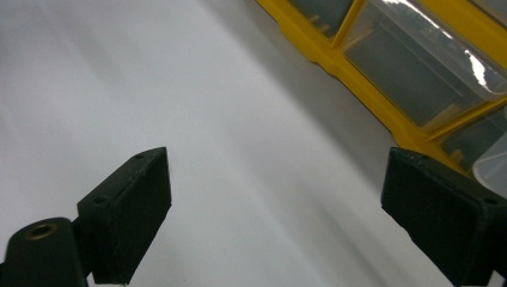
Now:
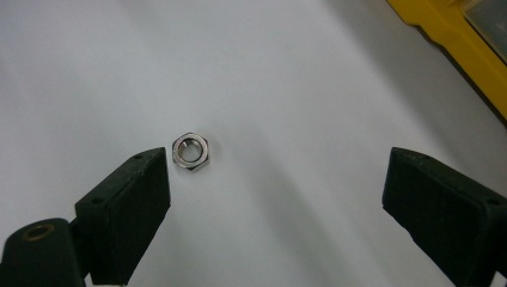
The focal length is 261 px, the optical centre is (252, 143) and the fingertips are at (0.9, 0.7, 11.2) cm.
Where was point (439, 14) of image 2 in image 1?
[326, 55]
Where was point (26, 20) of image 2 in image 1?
[19, 84]
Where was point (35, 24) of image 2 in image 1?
[26, 86]
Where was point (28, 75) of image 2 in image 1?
[21, 125]
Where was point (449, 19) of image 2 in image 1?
[333, 59]
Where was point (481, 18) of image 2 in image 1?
[353, 56]
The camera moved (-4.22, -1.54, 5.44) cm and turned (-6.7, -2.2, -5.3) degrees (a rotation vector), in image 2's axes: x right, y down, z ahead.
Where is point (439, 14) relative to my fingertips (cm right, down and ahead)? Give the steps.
In image 1: (326, 55)
Lens distortion: small
Corrected for the turn = (326, 55) rotated by (6.7, 2.2, 5.3) degrees = (351, 26)
Shift in x = 351 - 439 = -88 px
Pixels from centre = 351 - 252 = 99 px
Depth = (focal length × move right - pixels from centre × move ahead) / shift = (261 × (-4.22) - 99 × 5.44) / (-88) = (-1101.42 - 538.56) / (-88) = -1639.98 / (-88) = 18.6 cm
Right of the camera ≈ 13.5 cm
Down from the camera ≈ -9.3 cm
From the fingertips = (right, down, depth) - fingertips = (13.5, -9.3, 18.6) - (0.9, 0.7, 11.2) = (12.6, -10.0, 7.4) cm
Between the fingers? no
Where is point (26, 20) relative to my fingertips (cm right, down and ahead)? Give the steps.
In image 1: (19, 84)
Lens distortion: small
Corrected for the turn = (19, 84) rotated by (6.7, 2.2, 5.3) degrees = (36, 32)
Shift in y = 32 - 20 = 12 px
Pixels from centre = 32 - 143 = -111 px
Depth = (focal length × move down - pixels from centre × move ahead) / shift = (261 × (-1.54) - (-111) × 5.44) / 12 = (-401.94 - (-603.84)) / 12 = 201.9 / 12 = 16.8 cm
Right of the camera ≈ -14.7 cm
Down from the camera ≈ -8.0 cm
From the fingertips = (right, down, depth) - fingertips = (-14.7, -8.0, 16.8) - (0.9, 0.7, 11.2) = (-15.6, -8.7, 5.6) cm
Between the fingers? no
